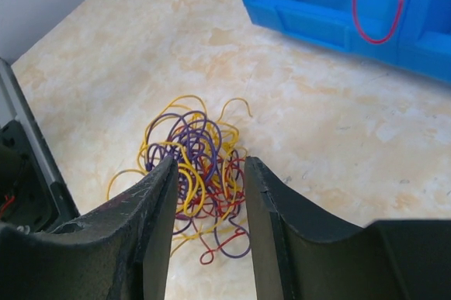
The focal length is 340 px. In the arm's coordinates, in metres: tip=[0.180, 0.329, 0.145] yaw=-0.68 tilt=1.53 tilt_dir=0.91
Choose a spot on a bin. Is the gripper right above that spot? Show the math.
Bin: pixel (327, 21)
Going straight down, the gripper lands at: (283, 245)
Error right in the picture ≈ 0.070 m
Error up in the picture ≈ 0.154 m
Picture right, in the arm's axes = (cos(yaw), sin(yaw)) = (cos(-0.68), sin(-0.68)) = (0.778, -0.629)
Picture up, in the arm's axes = (-sin(yaw), cos(yaw)) = (0.629, 0.778)
Move = error right · picture right + error up · picture up = 0.070 · (0.778, -0.629) + 0.154 · (0.629, 0.778) = (0.151, 0.076) m
Target = tip + move = (0.180, 0.329) + (0.151, 0.076) = (0.331, 0.405) m
Length of the move = √(0.151² + 0.076²) = 0.169 m
Lined up (within 0.02 m)? 0.169 ≥ 0.02, so no
